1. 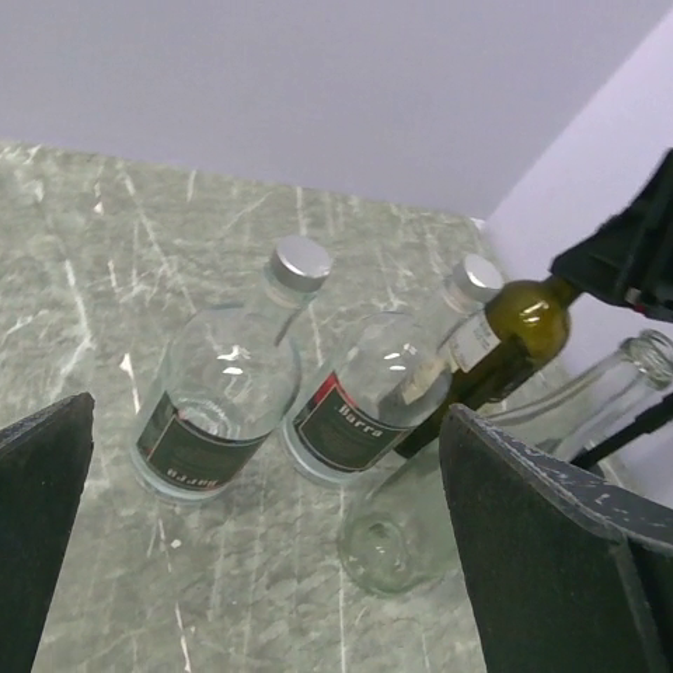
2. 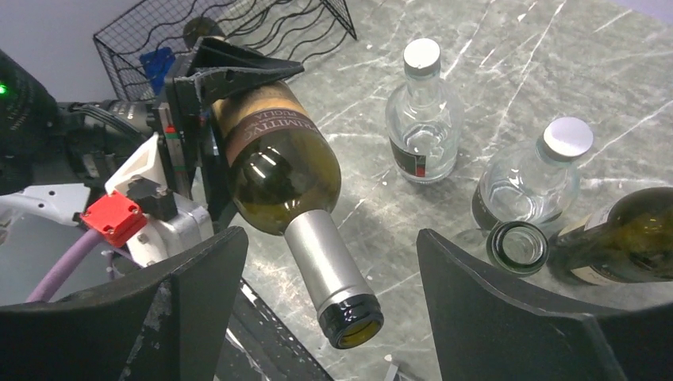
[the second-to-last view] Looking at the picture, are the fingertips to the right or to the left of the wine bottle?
left
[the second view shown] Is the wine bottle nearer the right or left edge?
right
